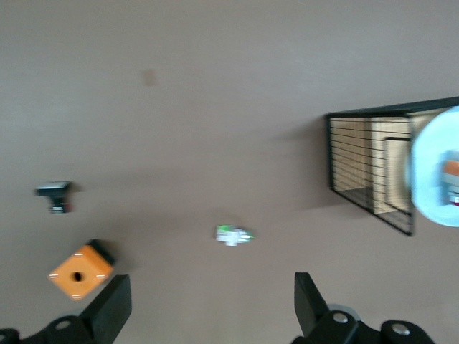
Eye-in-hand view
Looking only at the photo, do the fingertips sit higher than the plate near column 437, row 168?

No

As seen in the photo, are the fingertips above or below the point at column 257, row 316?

Above

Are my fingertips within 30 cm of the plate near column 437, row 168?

No

